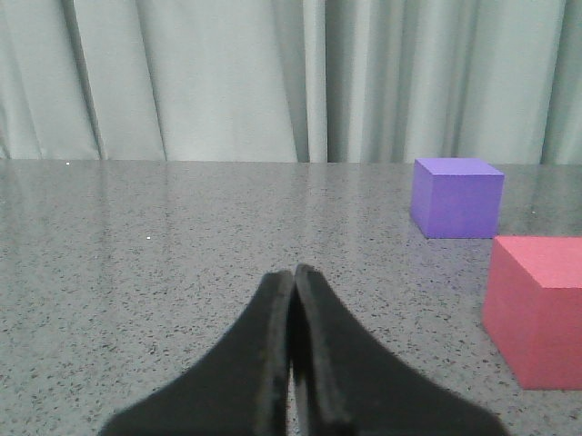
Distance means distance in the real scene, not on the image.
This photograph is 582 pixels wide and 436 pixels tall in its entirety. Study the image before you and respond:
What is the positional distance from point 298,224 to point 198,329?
0.179 meters

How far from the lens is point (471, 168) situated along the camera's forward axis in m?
0.401

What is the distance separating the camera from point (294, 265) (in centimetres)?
35.2

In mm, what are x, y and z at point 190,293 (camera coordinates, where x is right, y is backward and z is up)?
(-71, -313, -67)

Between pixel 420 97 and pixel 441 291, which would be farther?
pixel 420 97

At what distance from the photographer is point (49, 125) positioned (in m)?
0.650

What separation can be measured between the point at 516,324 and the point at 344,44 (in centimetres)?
48.0

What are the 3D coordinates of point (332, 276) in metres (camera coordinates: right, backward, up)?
(0.031, -0.335, -0.059)

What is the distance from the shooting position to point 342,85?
64.1 centimetres

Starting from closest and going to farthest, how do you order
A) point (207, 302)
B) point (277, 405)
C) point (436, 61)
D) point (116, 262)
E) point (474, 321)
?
point (277, 405), point (474, 321), point (207, 302), point (116, 262), point (436, 61)

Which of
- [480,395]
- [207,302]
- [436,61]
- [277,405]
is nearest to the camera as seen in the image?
[277,405]

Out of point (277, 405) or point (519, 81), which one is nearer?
point (277, 405)

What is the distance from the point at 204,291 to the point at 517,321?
0.197 meters

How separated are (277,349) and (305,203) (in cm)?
41.0

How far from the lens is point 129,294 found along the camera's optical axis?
31.2cm

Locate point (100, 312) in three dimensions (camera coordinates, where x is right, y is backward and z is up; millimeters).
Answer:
(-124, -292, -74)

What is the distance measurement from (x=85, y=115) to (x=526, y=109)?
626mm

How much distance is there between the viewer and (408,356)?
0.818 ft

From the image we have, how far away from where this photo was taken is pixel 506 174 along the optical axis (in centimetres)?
60.0

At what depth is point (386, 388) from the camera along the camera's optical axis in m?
0.066

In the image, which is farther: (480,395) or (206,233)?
(206,233)

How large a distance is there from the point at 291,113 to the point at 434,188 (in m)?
0.315

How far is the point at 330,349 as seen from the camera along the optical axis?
0.253 ft
